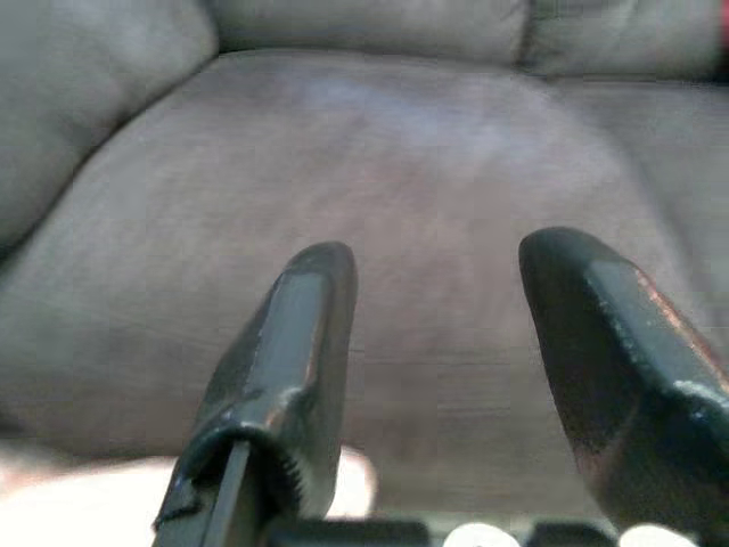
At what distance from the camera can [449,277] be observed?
1.012 ft

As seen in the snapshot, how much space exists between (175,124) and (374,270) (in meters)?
0.229

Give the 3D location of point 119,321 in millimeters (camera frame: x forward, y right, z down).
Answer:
(292, -155, 38)

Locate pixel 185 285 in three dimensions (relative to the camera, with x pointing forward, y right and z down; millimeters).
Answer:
(296, -115, 15)

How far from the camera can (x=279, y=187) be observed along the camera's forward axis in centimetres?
33.5

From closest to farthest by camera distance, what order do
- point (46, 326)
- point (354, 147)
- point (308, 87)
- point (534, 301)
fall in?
point (534, 301), point (46, 326), point (354, 147), point (308, 87)

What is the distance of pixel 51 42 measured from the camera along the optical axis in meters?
0.343

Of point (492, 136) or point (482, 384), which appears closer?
point (482, 384)

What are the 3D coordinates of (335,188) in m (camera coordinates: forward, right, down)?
(0.336, -0.021, -0.054)

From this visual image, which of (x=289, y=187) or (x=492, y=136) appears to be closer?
(x=289, y=187)

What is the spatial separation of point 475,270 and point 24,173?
0.293 m

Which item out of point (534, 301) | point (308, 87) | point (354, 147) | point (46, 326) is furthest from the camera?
point (308, 87)

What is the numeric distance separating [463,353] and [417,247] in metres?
0.077

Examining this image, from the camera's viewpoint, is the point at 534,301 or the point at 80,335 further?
the point at 80,335

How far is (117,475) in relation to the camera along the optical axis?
0.307 meters

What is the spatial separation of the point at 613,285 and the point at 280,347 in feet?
0.159

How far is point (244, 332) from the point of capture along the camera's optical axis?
65 mm

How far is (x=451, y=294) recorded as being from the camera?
30.6 centimetres

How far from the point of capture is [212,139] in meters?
0.375

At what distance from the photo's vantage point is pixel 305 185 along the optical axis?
33.7 centimetres

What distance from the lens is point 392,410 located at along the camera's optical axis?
1.066 ft

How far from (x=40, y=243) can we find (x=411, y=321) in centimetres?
24.5

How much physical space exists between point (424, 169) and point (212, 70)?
1.077ft
